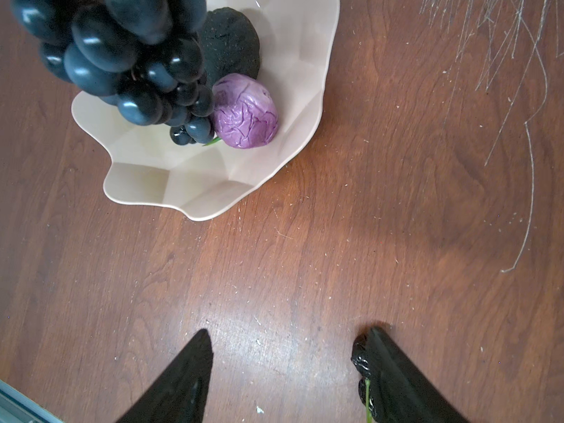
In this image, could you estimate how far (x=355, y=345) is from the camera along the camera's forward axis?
194 mm

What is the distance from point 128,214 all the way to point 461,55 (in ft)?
1.252

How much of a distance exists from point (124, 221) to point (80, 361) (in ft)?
0.533

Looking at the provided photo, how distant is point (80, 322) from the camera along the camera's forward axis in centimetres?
29.9

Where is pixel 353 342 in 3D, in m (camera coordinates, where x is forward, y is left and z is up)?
(0.197, -0.060, -0.102)

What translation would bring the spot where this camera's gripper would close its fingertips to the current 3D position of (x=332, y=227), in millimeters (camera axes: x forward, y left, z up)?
(126, -45, 35)

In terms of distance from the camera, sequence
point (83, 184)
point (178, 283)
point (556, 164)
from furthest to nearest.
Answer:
point (83, 184) → point (178, 283) → point (556, 164)

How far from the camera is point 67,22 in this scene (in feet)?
0.331

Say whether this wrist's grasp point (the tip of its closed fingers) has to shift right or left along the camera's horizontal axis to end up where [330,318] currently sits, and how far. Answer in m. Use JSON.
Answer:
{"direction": "right", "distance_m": 0.042}

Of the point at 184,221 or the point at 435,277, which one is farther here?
the point at 184,221

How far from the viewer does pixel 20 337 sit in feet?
1.069

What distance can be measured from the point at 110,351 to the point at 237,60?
324 mm

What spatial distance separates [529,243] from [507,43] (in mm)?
160

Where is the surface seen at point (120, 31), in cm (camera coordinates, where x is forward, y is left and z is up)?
(10.3, 6.9, 7.3)

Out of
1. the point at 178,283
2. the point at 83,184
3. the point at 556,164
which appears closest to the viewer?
the point at 556,164

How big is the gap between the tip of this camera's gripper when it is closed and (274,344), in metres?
0.150

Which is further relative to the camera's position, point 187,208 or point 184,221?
point 184,221

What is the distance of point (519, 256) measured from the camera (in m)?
0.179

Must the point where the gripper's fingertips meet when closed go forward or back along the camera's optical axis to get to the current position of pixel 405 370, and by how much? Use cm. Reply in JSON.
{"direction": "back", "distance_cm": 2.6}

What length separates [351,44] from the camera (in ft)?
0.761

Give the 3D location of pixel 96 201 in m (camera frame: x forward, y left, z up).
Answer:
(0.311, 0.236, 0.013)

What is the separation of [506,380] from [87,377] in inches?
16.38

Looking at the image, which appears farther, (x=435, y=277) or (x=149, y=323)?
(x=149, y=323)

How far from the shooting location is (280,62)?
23.0 centimetres

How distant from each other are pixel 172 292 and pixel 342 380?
19.0cm

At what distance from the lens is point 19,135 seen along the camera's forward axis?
0.368 m

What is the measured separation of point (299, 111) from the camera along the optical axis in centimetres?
20.4
